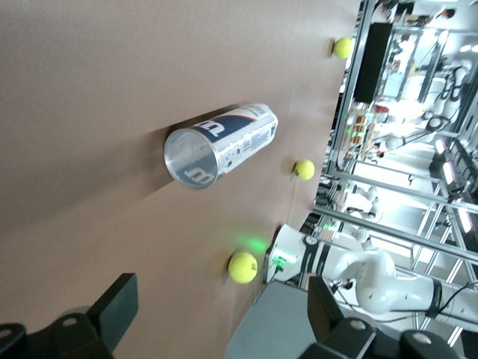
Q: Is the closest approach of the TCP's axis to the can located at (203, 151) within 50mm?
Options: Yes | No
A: No
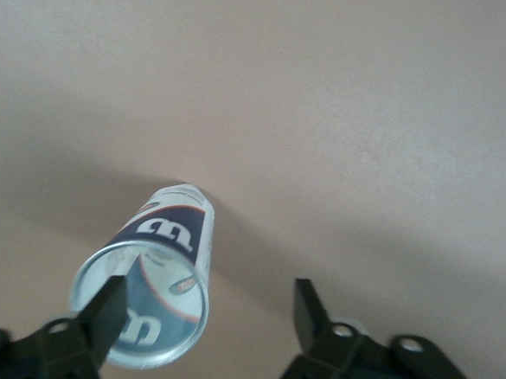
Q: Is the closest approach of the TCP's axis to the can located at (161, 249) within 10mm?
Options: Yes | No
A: No
